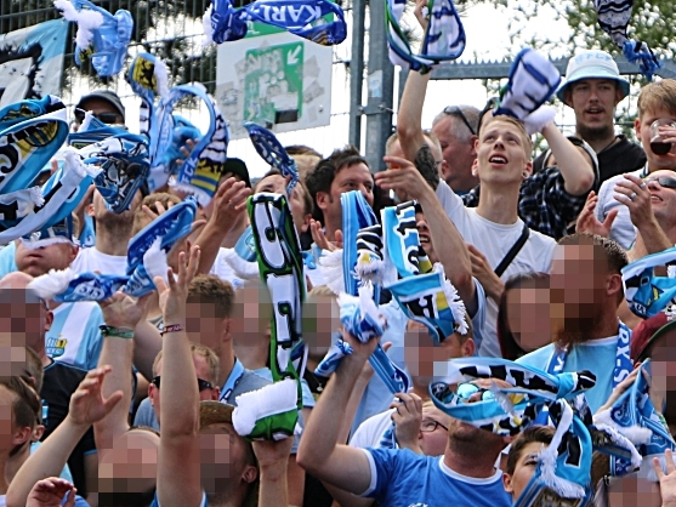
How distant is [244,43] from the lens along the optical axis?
57.2 ft

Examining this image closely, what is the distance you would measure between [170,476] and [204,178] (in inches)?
158

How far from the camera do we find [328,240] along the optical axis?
15.3 m

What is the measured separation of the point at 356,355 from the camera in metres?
11.2

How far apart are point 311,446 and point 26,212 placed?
1.69 metres

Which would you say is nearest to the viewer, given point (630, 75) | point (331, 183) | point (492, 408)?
point (492, 408)

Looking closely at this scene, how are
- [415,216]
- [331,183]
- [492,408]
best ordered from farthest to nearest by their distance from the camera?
[331,183]
[415,216]
[492,408]

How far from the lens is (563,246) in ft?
41.4

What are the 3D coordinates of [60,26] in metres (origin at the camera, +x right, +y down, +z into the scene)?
(-1.31, -1.07, 19.57)

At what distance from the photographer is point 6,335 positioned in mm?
12429

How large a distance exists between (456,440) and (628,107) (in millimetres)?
21593

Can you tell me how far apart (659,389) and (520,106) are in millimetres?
2046

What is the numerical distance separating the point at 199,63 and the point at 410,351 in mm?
6139

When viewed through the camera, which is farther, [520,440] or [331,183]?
[331,183]

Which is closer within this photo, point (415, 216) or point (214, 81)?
point (415, 216)

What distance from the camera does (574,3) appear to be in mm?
39377

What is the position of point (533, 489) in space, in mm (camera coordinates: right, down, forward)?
(488, 590, 10374)

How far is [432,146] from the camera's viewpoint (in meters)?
15.5

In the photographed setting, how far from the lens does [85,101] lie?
1675 centimetres

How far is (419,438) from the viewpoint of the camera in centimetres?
1254

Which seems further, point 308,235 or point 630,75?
point 630,75

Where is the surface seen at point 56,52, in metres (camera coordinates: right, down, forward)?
(-1.33, -0.95, 19.65)

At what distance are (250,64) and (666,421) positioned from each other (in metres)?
6.16
